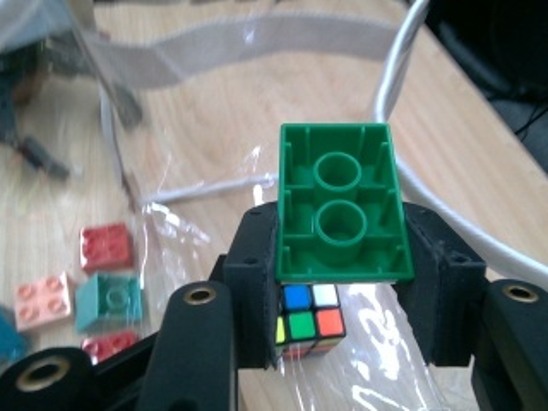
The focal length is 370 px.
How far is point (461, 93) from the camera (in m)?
0.468
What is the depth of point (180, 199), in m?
0.324
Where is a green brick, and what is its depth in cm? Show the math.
Position in the image: (341, 206)
Edges: (278, 203), (401, 203)
Apparent size = 401 − 278 = 123 px
Actual size ≈ 3.0 cm
Distance = focal length × actual size / apparent size = 370 × 3.0 / 123 = 9.0 cm
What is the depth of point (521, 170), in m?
0.413
